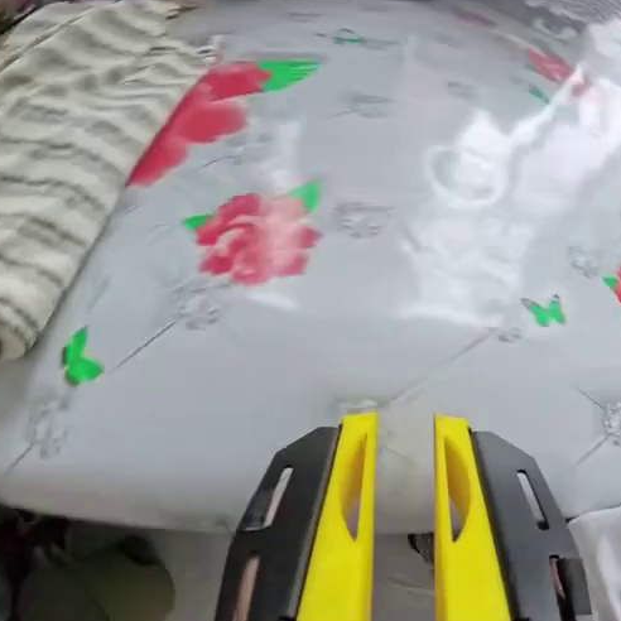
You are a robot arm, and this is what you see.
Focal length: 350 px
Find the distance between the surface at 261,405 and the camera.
about 19.6 centimetres
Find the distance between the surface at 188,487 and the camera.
about 18.7 centimetres
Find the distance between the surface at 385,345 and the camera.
about 21.0 centimetres
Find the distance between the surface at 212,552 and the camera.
about 80.9 centimetres
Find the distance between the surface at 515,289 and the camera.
about 23.3 centimetres
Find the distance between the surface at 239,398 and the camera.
about 19.9 centimetres
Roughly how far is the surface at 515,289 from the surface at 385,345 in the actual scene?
about 11.2 centimetres
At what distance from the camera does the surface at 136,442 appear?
about 19.3 centimetres
